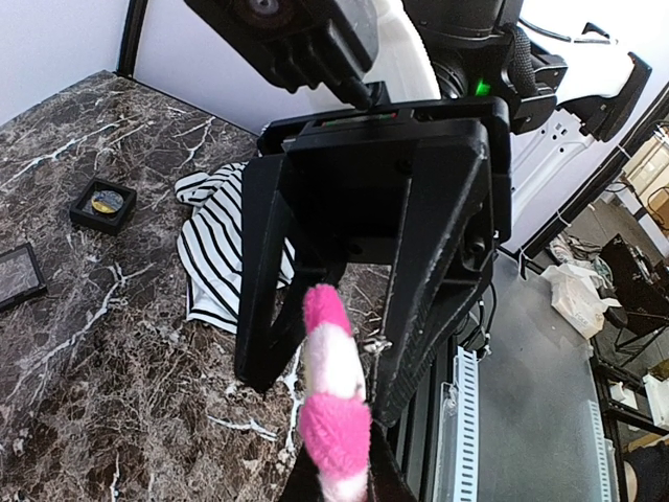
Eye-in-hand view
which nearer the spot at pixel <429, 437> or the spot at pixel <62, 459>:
the spot at pixel <62, 459>
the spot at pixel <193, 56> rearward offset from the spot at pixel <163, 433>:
34.5 cm
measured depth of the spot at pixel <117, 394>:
27.7 cm
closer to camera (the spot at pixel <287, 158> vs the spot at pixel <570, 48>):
the spot at pixel <287, 158>
